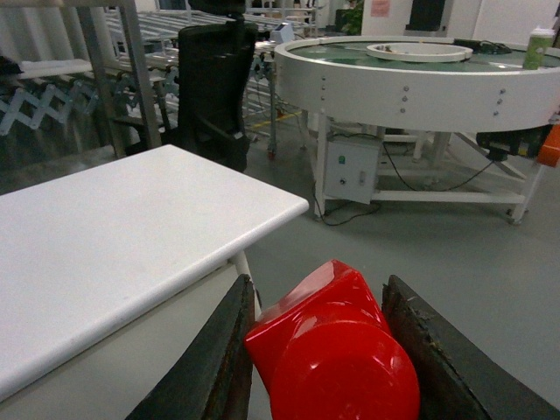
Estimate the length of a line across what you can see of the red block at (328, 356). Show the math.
True size: about 2.9 cm
Opposite edges: (263, 382), (391, 333)
Size in the image = sqrt((391 - 263)^2 + (382 - 333)^2) = 137 px
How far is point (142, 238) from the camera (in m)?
0.584
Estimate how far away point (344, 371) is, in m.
0.064
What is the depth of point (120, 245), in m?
0.567
